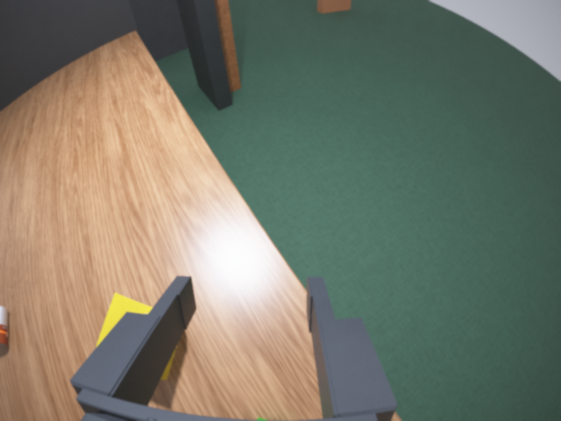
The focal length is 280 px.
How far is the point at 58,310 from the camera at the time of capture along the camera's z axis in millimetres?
293

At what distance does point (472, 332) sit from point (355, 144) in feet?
3.251

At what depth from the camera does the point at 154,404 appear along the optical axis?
9.35 inches

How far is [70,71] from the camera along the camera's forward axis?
716 mm

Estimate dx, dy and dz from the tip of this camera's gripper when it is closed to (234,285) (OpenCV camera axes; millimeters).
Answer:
(-36, 40, 162)

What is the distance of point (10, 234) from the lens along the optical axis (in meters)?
0.362

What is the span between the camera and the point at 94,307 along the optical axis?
29.8 cm

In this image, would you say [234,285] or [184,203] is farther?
[184,203]

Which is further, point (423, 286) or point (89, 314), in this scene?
point (423, 286)

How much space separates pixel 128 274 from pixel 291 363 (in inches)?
9.18

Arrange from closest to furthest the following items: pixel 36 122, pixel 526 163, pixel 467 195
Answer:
pixel 36 122 → pixel 467 195 → pixel 526 163

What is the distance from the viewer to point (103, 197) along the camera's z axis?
1.293 feet

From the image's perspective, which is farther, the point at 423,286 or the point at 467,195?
the point at 467,195

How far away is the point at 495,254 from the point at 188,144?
1.243 m

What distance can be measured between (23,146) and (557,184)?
8.313 feet

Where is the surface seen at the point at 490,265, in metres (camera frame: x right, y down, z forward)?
(0.888, 0.232, 0.931)

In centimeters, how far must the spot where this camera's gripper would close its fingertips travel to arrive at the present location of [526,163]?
190.5

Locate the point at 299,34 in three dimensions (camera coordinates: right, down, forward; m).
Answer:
(0.161, -1.498, 2.050)

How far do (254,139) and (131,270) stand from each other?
1.107 m

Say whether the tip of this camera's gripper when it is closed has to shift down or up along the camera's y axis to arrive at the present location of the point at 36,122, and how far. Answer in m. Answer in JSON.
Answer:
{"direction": "up", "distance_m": 0.303}

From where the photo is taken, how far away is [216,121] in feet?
4.708

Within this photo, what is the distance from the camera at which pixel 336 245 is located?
102.5cm

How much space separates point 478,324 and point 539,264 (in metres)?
0.518

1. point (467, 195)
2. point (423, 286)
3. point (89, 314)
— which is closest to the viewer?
point (89, 314)

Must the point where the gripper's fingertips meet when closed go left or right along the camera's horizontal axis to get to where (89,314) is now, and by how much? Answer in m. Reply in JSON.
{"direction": "left", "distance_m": 0.235}

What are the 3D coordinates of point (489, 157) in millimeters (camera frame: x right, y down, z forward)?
(1185, -301, 1253)

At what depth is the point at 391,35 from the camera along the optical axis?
2.087 meters
